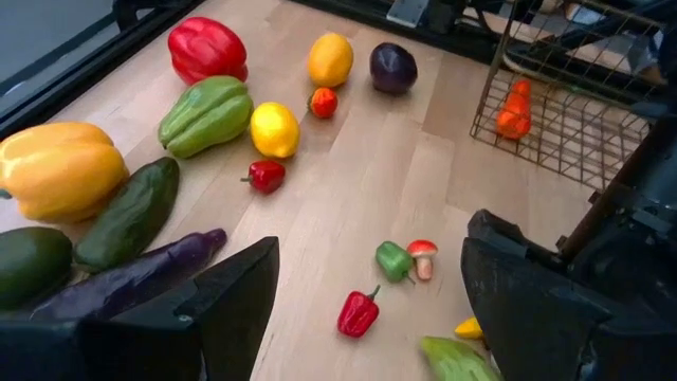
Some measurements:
> If a caption for this image read 'the yellow fruit at column 330, row 59 is on the left, the green pepper at column 205, row 121 is on the right', would the caption contain an error?
Options: yes | no
yes
> If the green pepper at column 205, row 121 stays put and the yellow fruit at column 330, row 59 is nudged so they touch, which way is the yellow fruit at column 330, row 59 nudged, right or left, as the camera sees it?
Options: right | left
left
> Scanning this photo from bottom to top, which do you reach first, the green pepper at column 205, row 121 or the yellow fruit at column 330, row 59?
Options: the green pepper | the yellow fruit
the green pepper
